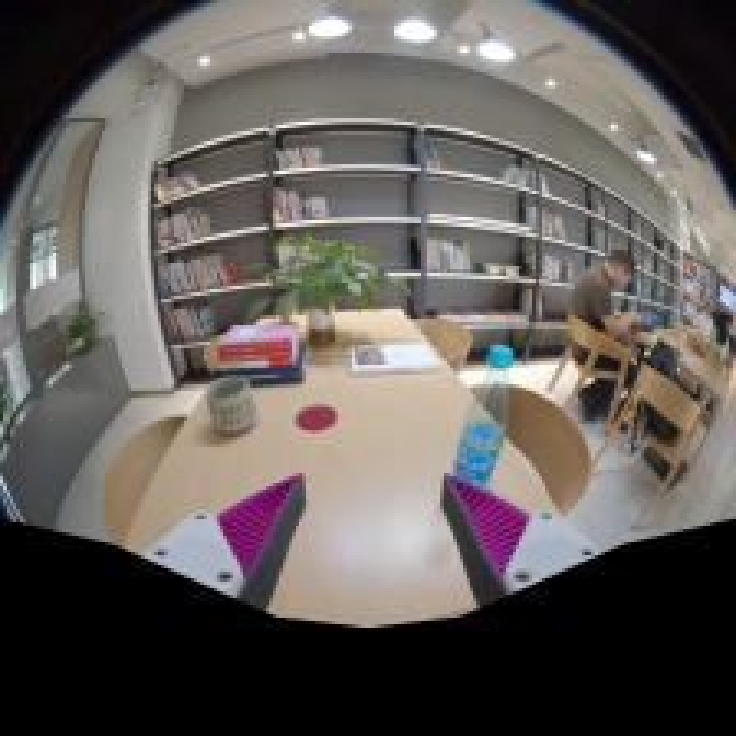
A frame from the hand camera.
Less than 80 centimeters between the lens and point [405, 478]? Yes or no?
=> Yes
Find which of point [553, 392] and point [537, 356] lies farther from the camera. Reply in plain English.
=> That would be point [537, 356].
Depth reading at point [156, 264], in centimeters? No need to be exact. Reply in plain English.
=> Roughly 172 centimeters from the viewpoint.
